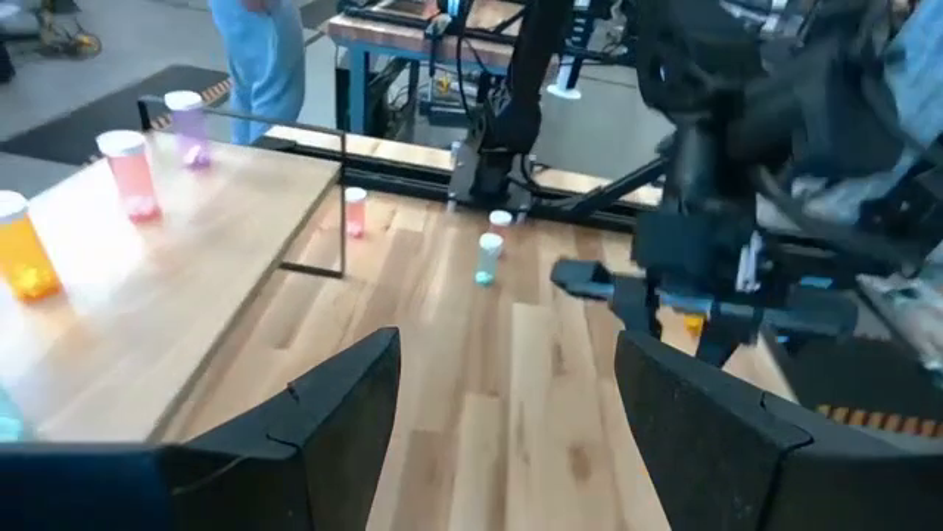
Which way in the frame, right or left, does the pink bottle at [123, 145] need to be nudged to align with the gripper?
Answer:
right
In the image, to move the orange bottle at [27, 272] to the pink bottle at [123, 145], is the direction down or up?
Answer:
up
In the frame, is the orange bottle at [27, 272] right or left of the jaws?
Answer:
left
